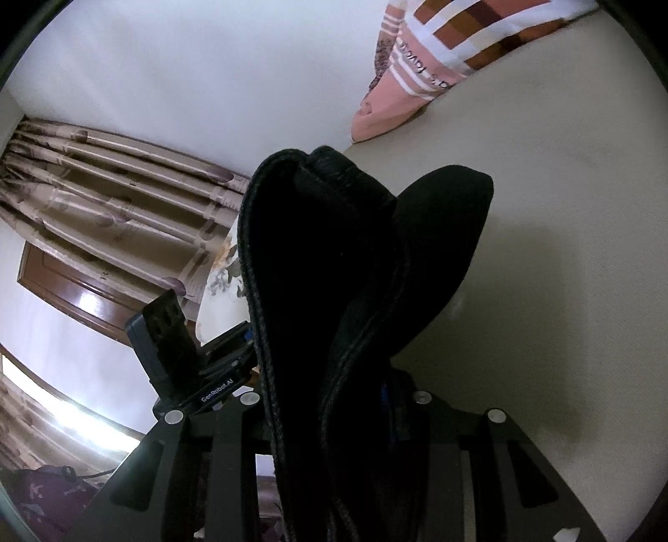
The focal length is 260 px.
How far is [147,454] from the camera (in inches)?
1.96

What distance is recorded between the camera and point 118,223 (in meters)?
0.897

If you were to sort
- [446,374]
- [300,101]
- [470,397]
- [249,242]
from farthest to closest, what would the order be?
[300,101] > [446,374] > [470,397] > [249,242]

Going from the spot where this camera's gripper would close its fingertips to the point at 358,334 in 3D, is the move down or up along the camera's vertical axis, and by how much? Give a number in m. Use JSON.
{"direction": "up", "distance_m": 0.022}

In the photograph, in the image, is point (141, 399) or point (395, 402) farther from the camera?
point (141, 399)

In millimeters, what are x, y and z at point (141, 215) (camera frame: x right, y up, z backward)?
(-842, 308, -888)

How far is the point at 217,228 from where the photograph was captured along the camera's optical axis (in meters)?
1.054

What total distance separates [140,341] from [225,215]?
99.5cm

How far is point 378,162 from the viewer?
41.8 cm

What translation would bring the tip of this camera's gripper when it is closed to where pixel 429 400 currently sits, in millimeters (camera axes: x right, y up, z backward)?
(34, -5, 50)

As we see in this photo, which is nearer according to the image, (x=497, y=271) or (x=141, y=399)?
(x=497, y=271)

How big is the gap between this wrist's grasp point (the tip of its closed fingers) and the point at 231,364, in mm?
106

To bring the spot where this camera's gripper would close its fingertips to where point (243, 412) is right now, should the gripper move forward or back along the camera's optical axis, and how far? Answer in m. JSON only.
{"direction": "back", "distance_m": 0.055}

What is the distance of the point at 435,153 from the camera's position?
269mm

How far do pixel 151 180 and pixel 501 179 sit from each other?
128.5cm

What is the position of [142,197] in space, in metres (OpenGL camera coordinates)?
(-0.859, 0.396, -0.895)

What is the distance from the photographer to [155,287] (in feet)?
3.202

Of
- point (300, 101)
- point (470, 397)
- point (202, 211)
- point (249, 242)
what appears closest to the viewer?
point (249, 242)

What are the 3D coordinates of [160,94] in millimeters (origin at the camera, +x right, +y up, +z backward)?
(-621, 693, -582)

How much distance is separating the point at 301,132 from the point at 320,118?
111mm

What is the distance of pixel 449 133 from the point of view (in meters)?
0.249

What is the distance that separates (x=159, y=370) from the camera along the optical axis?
18.3 centimetres

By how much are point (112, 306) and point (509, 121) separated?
1.556 metres

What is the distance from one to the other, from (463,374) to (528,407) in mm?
54

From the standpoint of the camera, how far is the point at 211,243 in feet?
3.379

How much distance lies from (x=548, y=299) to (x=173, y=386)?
29.3 cm

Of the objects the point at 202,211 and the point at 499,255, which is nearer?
the point at 499,255
